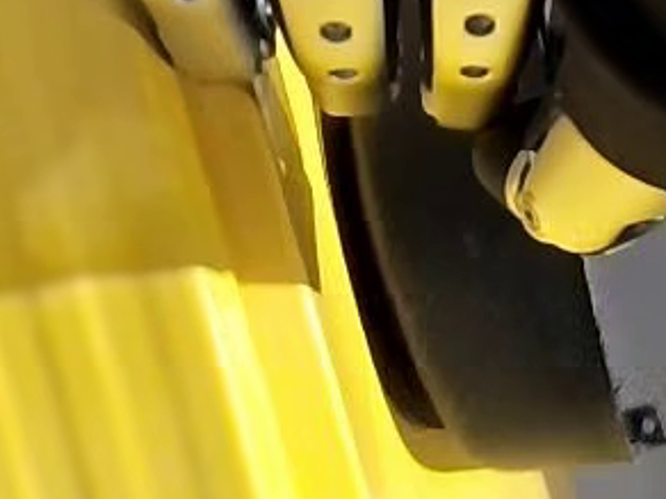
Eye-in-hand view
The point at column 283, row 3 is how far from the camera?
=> 89 millimeters
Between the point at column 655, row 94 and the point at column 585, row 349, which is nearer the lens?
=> the point at column 655, row 94
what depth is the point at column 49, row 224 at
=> 95 millimeters
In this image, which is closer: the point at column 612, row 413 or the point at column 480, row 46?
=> the point at column 480, row 46
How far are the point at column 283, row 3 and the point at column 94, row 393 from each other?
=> 55 millimeters
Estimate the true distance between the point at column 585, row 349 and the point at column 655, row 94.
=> 97 millimeters
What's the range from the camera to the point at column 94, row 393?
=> 95 millimeters
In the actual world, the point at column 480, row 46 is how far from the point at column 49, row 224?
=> 61 millimeters
